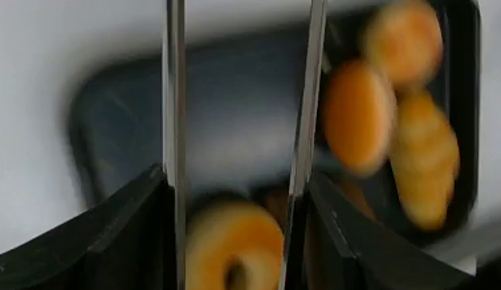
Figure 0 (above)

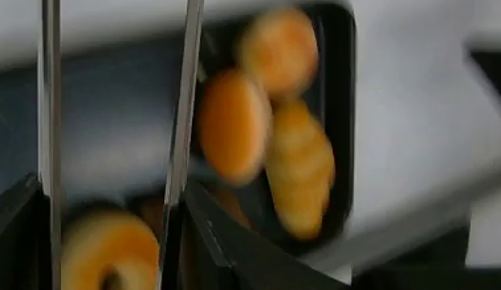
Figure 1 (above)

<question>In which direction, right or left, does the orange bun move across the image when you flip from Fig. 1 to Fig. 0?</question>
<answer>right</answer>
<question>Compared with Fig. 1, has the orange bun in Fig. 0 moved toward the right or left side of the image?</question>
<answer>right</answer>
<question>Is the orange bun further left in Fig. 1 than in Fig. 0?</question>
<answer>yes</answer>
